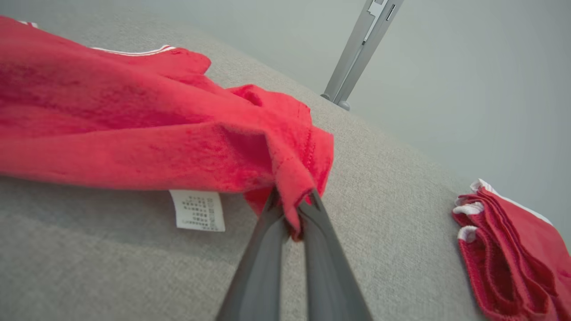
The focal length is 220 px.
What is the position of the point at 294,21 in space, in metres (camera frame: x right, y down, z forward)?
(0.027, -0.380, 0.599)

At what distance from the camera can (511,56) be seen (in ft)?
1.478

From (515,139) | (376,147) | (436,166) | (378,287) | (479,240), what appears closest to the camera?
(378,287)

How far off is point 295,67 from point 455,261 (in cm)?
61.3

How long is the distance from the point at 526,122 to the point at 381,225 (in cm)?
59.8

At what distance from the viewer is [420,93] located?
568mm

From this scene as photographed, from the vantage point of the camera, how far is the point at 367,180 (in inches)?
9.01

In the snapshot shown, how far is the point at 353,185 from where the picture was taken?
0.215 metres

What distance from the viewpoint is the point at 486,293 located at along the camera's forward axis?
0.169 meters

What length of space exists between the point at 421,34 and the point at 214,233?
2.025 ft

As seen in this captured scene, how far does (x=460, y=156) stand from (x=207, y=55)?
2.241 feet

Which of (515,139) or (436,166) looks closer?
(436,166)

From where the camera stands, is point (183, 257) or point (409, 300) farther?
point (409, 300)

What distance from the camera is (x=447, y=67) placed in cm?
51.4

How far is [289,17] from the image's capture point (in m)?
0.598

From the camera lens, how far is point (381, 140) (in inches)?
12.46

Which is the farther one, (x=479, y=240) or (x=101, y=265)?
(x=479, y=240)

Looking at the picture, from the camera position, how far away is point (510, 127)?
51.6 cm

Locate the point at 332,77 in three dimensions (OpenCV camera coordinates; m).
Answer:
(0.139, -0.238, 0.639)

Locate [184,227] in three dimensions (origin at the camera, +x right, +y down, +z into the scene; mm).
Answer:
(-63, 43, 137)

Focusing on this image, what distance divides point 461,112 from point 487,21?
0.673ft

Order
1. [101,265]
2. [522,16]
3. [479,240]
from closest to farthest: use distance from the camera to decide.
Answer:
[101,265], [479,240], [522,16]

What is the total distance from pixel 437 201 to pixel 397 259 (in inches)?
4.64
